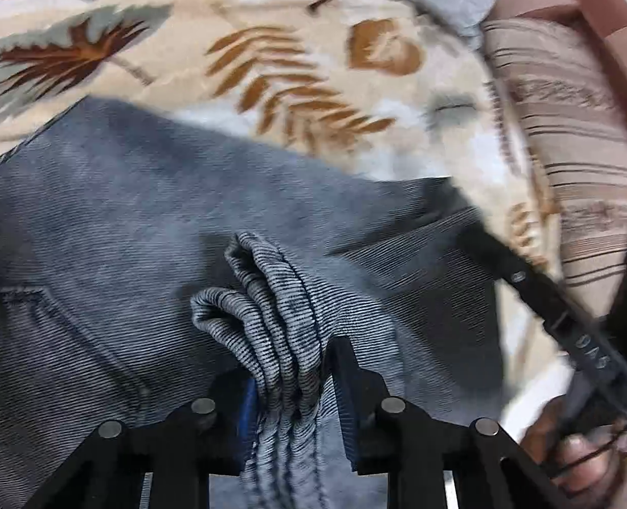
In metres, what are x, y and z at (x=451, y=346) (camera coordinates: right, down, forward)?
(0.082, 0.054, 0.169)

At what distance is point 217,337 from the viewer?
10.8cm

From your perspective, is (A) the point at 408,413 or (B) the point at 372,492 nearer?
(A) the point at 408,413

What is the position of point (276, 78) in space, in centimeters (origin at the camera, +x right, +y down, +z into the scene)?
(-2.6, -13.1, 20.7)

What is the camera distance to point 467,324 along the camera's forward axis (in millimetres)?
173

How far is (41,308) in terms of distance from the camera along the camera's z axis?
0.283ft

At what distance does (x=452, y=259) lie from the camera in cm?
17.2

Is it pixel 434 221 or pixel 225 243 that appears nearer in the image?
pixel 225 243

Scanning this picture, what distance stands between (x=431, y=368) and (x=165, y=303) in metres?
0.143

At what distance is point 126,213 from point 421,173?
20.9cm

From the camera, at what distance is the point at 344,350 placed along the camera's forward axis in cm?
11.0

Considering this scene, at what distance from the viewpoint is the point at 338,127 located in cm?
22.2

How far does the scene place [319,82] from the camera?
0.753 feet

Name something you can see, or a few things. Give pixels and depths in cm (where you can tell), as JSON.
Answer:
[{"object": "jeans", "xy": [109, 257], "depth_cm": 10.4}, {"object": "leaf-print blanket", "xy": [191, 48], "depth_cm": 17.6}, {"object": "cream bedspread", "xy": [221, 23], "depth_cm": 19.5}, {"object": "beige striped cushion", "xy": [574, 135]}]

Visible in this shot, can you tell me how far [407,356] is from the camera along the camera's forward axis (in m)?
0.157

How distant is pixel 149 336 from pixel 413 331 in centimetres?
12.9

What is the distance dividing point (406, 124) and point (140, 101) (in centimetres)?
21.9

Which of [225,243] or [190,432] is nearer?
[190,432]
